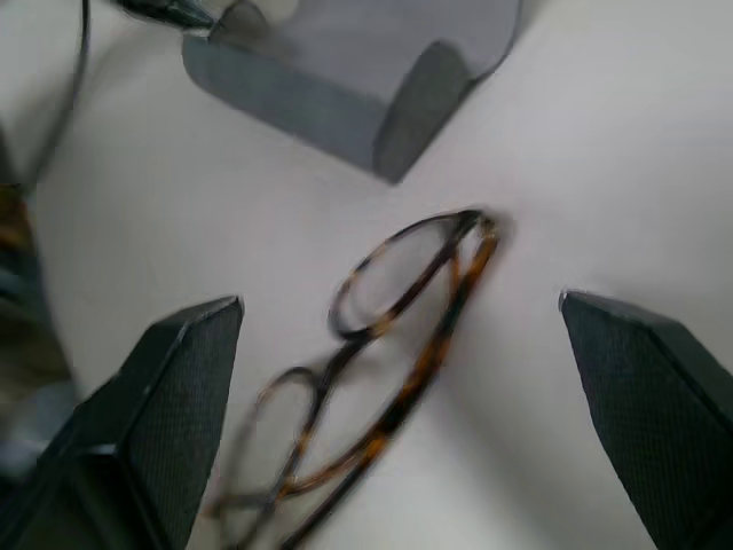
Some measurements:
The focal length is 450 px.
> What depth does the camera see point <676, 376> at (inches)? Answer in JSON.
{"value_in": 2.6}
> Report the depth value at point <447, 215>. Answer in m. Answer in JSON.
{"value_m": 0.161}
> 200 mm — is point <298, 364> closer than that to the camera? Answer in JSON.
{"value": true}
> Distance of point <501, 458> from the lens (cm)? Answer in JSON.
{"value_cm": 11.8}
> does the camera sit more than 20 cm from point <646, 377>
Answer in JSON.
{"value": false}
